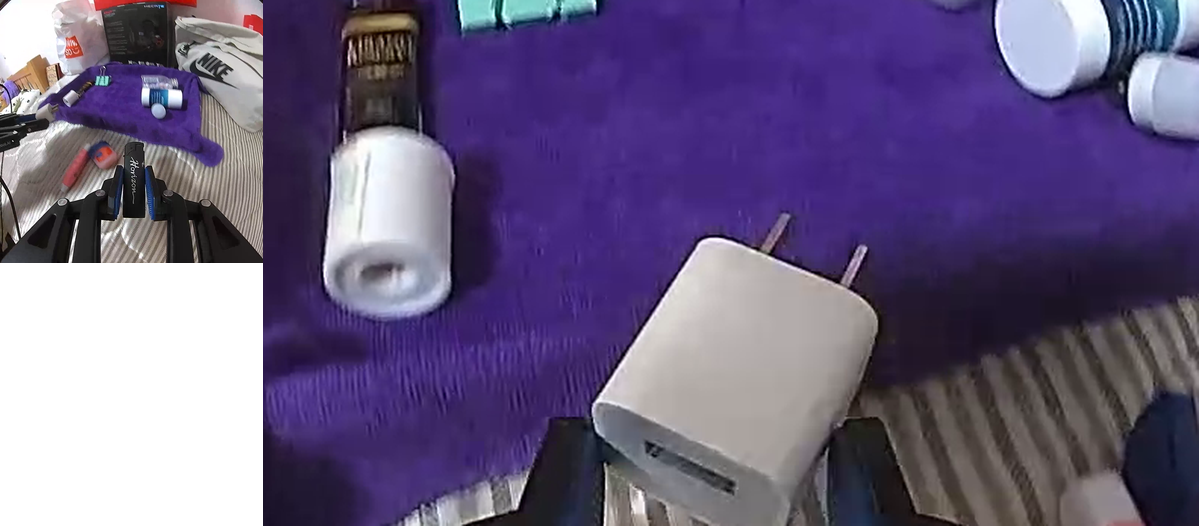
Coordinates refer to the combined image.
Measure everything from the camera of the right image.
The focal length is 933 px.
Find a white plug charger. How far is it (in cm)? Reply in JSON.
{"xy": [739, 385], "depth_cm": 10.4}
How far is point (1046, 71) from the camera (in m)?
0.256
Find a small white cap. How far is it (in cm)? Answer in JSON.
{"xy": [1170, 94], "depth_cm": 24.4}
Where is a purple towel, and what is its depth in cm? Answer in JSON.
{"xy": [728, 125], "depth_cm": 24.6}
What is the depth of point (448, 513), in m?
0.176
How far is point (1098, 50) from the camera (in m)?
0.245
